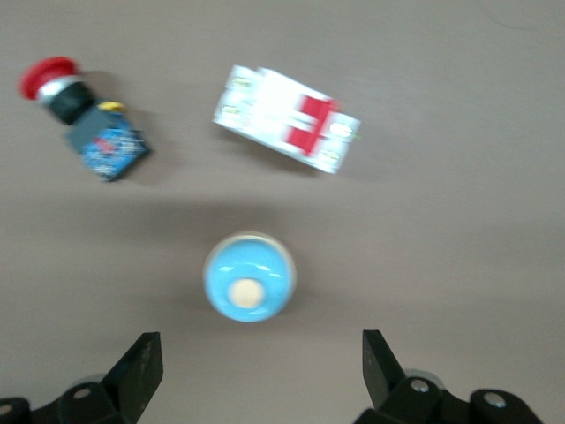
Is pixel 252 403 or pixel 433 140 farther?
pixel 252 403

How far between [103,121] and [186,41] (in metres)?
0.08

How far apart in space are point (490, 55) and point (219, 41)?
0.19m

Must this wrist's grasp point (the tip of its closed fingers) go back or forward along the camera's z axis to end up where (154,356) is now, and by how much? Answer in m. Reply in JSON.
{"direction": "back", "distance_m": 0.024}

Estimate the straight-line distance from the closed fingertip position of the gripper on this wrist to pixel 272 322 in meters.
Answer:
0.10

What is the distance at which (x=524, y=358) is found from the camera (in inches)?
10.87

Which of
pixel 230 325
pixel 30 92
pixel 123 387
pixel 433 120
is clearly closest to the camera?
pixel 123 387

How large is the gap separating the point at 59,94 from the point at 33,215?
3.77 inches

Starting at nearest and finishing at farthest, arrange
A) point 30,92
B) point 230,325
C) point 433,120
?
point 30,92 < point 433,120 < point 230,325

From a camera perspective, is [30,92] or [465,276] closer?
[30,92]

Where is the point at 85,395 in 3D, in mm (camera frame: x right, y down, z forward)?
(-60, 55, 102)

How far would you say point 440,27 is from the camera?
235mm

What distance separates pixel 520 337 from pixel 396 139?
19.1cm

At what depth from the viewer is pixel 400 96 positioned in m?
0.24

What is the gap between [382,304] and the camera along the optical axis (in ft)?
0.87

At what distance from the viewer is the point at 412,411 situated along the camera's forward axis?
9.3cm

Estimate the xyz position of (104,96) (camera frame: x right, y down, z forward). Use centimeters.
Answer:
(-12.5, -8.1, 23.6)

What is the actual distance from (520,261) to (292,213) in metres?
0.18

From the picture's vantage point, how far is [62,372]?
26.7cm

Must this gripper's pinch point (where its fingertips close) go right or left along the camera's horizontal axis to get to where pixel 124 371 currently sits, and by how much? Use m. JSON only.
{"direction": "left", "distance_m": 0.044}

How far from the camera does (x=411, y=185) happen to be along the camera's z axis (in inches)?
9.88

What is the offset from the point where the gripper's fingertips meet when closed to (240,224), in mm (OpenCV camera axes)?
(-22, -51, 89)

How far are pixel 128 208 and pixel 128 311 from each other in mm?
80

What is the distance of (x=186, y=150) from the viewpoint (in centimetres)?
24.3

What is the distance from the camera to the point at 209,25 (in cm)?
23.1

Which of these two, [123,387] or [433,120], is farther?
[433,120]

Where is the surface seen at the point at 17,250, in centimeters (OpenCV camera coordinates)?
(-19.8, 2.7, 25.1)
